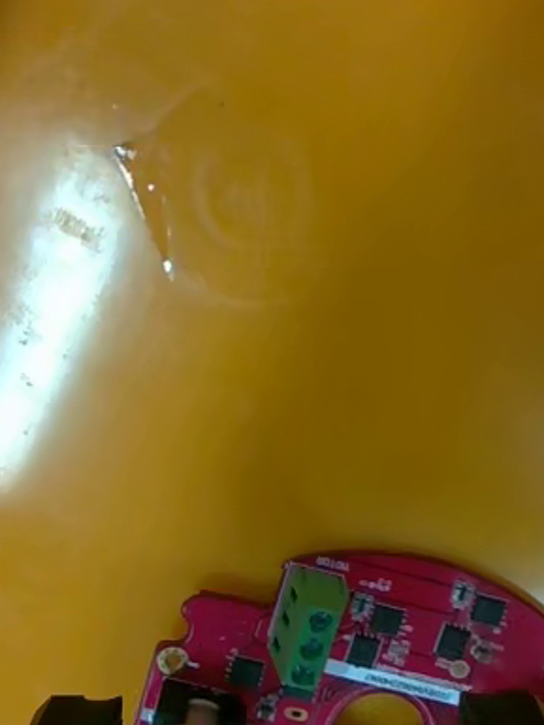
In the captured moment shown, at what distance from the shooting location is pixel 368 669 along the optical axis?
13.7 centimetres

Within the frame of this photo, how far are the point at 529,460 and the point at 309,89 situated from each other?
7.3 cm

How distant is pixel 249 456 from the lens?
0.13 metres

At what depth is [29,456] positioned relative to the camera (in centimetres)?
13.4

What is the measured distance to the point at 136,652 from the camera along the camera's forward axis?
0.15 meters

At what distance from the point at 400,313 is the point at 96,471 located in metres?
0.06

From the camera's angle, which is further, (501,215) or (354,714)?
(354,714)

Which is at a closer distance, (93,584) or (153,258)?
(153,258)

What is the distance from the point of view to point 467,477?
131 millimetres

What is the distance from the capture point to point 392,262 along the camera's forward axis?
120 mm

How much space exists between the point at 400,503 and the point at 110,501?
53 mm

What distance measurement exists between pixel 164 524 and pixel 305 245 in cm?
5.7

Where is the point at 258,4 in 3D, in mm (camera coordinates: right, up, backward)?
(-2, 53, -109)

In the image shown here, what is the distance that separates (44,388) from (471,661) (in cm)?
9.3

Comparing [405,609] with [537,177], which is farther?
[405,609]

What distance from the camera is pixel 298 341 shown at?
125 millimetres

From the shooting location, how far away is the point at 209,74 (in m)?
0.11

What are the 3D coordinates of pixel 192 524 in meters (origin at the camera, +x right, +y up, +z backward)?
(-0.014, -0.030, -0.136)

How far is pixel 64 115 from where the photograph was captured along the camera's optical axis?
4.54 inches

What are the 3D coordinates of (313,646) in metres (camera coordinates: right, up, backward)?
(0.007, -0.048, -0.124)

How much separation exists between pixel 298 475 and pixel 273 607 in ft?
0.09
